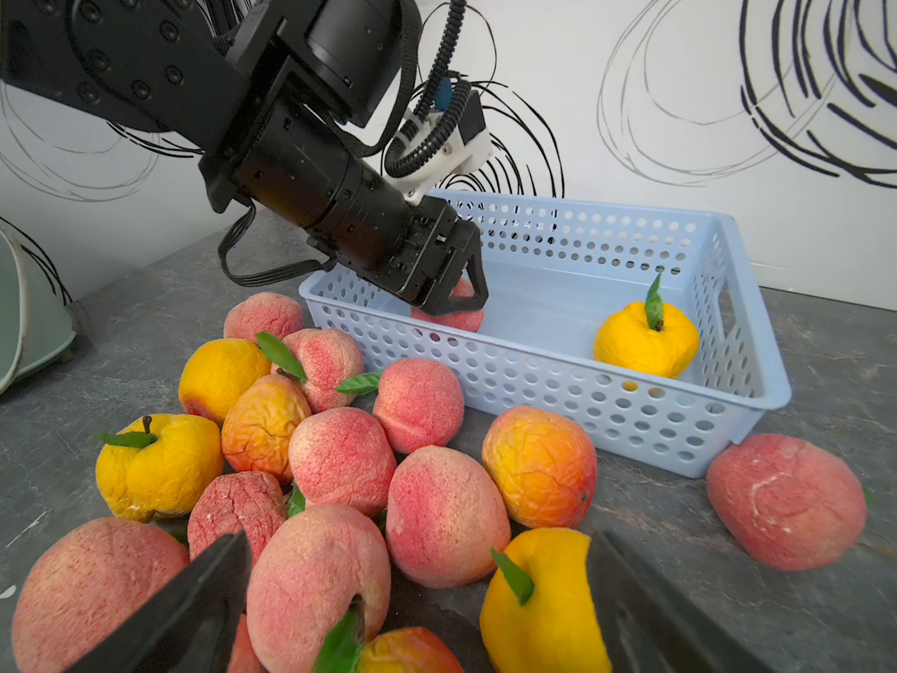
(1) Compute the lateral displacement of the red peach at 446,522 from the center of the fingertips. (in inches)
Solution: right by 0.5
(2) With respect to the gripper, is the basket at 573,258 located on the left or on the right?
Solution: right
(3) Looking down from my wrist, is the pink peach at 341,456 off to my left? Write 1 for yes and 0 for no.
Solution: 1
(4) I need the approach-axis distance from the fingertips to the pink peach at 341,456. (in inches) Leave out the unit.
Solution: 4.0
(5) how far forward along the gripper's pointing direction is the basket relative to the finger tips
(in inches) Leave out the unit.
Solution: 14.8
